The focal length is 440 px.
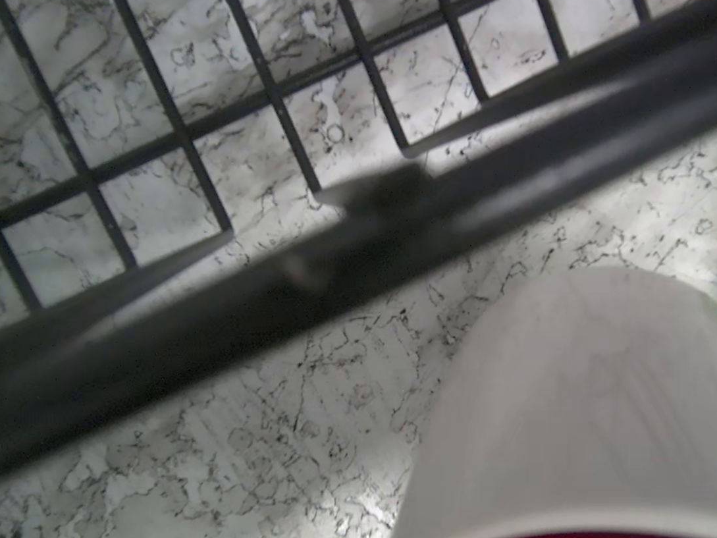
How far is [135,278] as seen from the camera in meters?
0.140

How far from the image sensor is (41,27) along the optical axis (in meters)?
0.143

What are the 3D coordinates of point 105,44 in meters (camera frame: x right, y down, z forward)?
(-0.072, -0.059, 0.143)

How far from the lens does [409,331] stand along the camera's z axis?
14.2cm

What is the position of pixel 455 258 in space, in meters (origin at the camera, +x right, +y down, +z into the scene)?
(0.032, -0.003, 0.143)

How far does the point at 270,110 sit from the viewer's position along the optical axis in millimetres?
142

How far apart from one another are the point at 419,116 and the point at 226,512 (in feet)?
0.435

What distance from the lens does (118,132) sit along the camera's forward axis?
141 mm

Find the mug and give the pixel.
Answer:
(600, 409)

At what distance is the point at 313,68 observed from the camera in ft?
0.468

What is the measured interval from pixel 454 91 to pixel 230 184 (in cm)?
7.5

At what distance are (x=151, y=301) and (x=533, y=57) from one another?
0.140m

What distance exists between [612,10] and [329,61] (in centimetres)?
9.3

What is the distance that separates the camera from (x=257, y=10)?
0.144m

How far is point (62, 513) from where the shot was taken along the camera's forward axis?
137 millimetres
